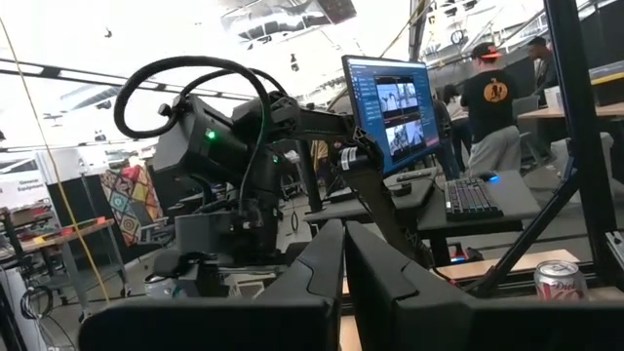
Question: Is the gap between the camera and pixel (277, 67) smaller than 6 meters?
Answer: yes

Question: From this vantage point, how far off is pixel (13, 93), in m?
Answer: 3.99

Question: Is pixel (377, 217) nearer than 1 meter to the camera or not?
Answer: yes

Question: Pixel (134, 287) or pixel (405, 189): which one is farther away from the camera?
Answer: pixel (134, 287)

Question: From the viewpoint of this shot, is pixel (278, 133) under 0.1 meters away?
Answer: no

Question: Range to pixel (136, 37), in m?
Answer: 3.40

